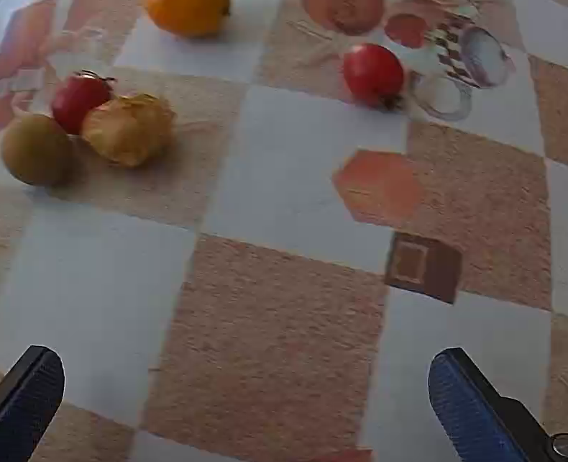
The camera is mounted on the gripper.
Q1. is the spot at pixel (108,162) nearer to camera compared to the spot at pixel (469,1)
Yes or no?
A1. Yes.

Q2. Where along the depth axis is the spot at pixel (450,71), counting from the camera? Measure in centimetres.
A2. 17.8 centimetres.

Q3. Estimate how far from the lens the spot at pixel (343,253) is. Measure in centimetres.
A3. 14.2 centimetres.

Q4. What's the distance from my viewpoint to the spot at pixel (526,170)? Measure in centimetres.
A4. 15.9 centimetres.

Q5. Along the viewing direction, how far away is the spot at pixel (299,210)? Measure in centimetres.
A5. 14.7 centimetres.

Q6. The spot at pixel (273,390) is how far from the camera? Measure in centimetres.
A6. 12.4 centimetres.

